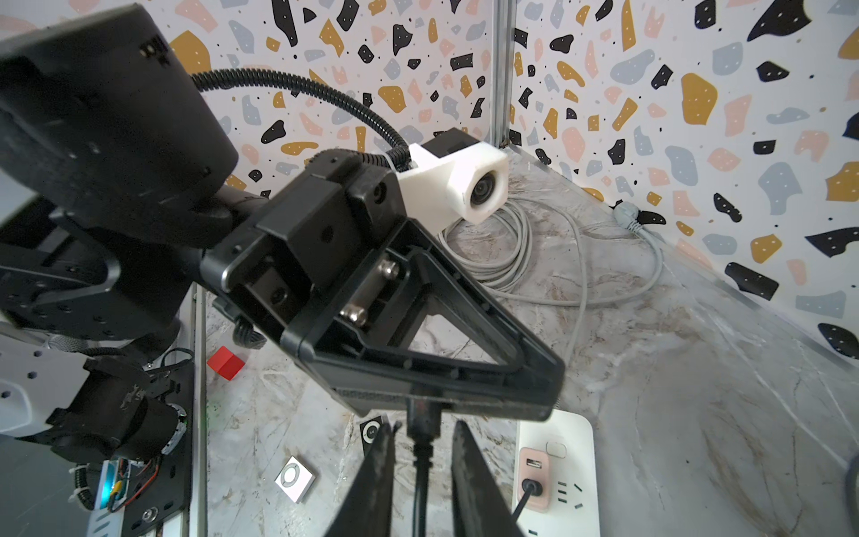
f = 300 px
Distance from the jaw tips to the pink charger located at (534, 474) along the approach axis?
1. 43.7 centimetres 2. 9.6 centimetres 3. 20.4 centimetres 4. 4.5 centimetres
2. 9.6 centimetres
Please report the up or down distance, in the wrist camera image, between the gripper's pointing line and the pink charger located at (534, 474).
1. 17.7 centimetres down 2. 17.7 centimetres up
1. 17.7 centimetres down
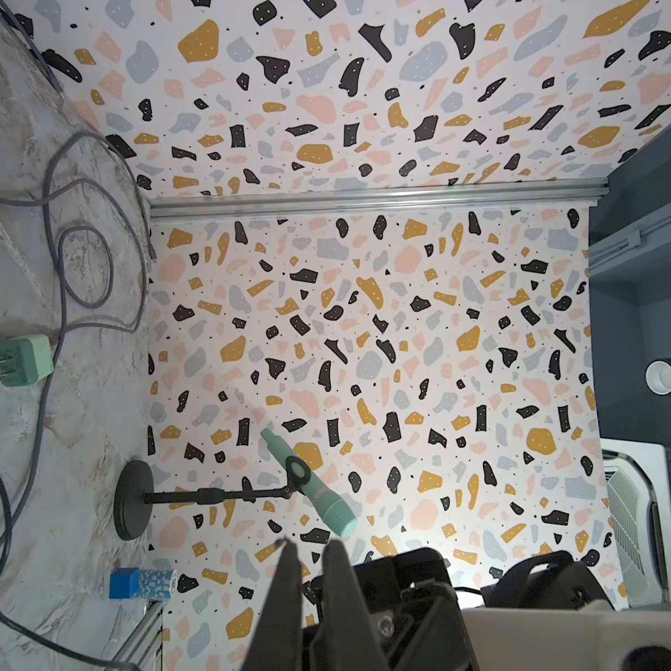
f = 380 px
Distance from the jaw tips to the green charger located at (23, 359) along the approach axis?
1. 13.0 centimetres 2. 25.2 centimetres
2. 25.2 centimetres
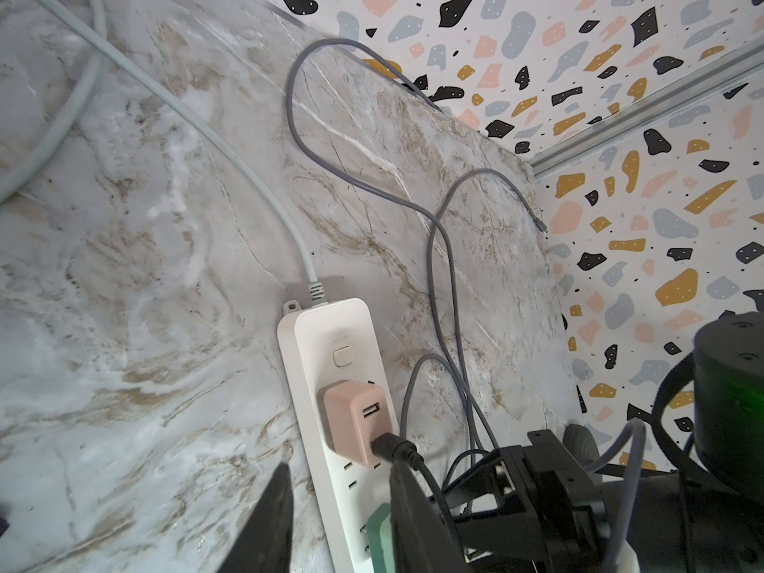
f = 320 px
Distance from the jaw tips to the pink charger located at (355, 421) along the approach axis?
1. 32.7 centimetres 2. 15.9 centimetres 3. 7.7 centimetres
3. 7.7 centimetres
